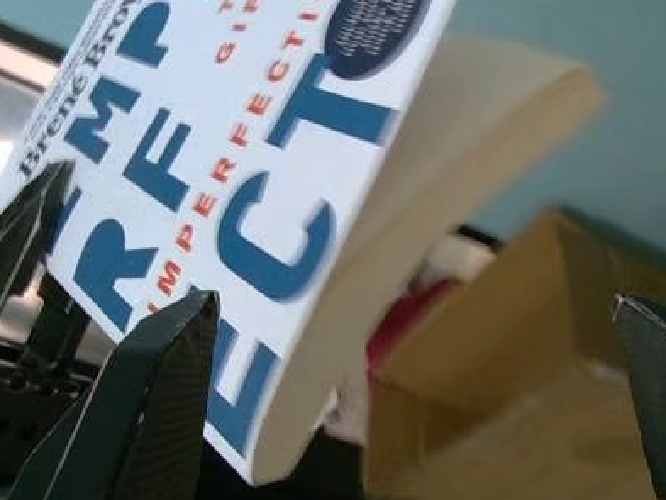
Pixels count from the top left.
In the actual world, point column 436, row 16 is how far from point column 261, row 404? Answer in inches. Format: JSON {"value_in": 3.6}
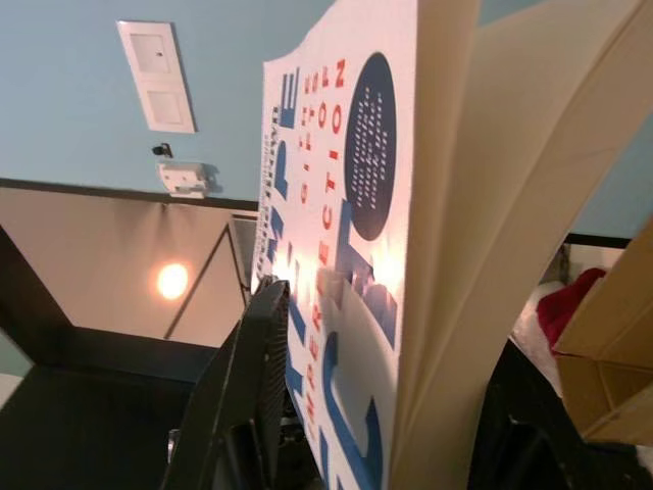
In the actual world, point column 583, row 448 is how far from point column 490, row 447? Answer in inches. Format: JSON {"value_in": 0.5}
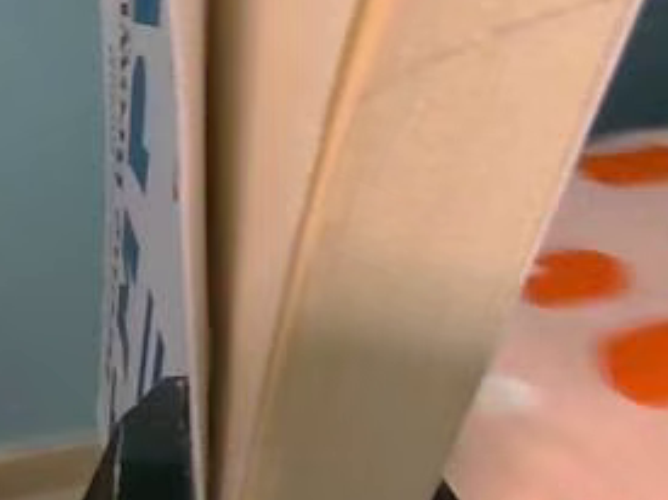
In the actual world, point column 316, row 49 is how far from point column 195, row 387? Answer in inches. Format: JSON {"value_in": 1.0}
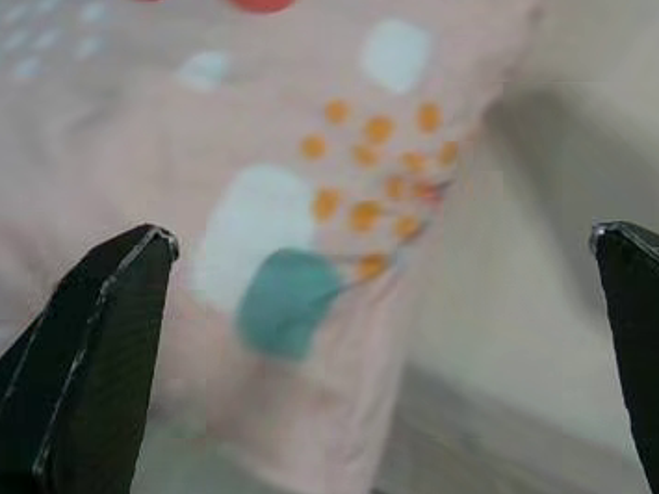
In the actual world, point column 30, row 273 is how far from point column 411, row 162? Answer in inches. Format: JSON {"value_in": 7.7}
